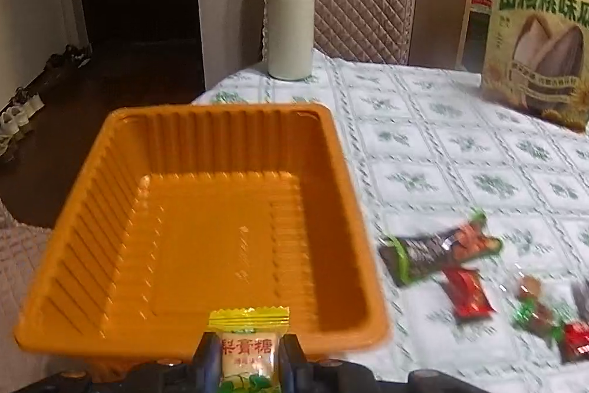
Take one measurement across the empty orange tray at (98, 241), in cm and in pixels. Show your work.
Real size ≈ 21.5 cm
Opposite edges: (47, 243), (364, 224)
Size in pixels = √((364 − 47)² + (243 − 224)²) = 318 px
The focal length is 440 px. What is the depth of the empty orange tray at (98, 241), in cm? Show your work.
Distance from the camera = focal length × real size ÷ size in pixels = 440 × 21.5 ÷ 318 = 29.7 cm
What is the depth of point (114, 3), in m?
2.700
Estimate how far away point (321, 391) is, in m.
0.097
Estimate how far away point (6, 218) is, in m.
0.850
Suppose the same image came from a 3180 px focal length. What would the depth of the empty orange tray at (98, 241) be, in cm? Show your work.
Distance from the camera = focal length × real size ÷ size in pixels = 3180 × 21.5 ÷ 318 = 215.0 cm
